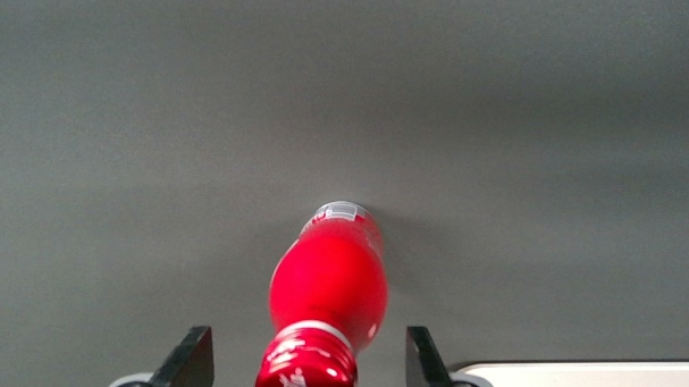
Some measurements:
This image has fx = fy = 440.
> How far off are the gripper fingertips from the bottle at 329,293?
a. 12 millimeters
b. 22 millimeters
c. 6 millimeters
b
